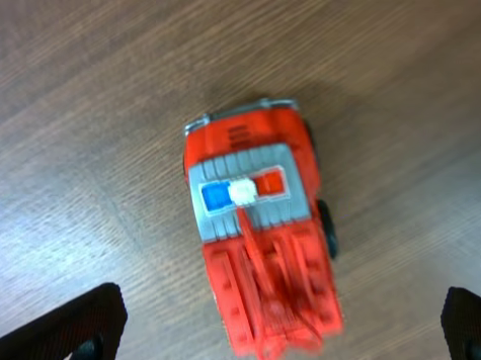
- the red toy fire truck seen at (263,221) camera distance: 119 mm
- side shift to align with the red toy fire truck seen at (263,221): left: 7 mm
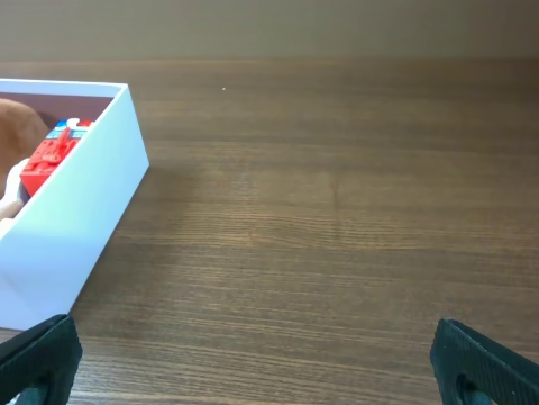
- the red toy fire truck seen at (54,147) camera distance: 293 mm
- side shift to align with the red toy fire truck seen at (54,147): left: 164 mm
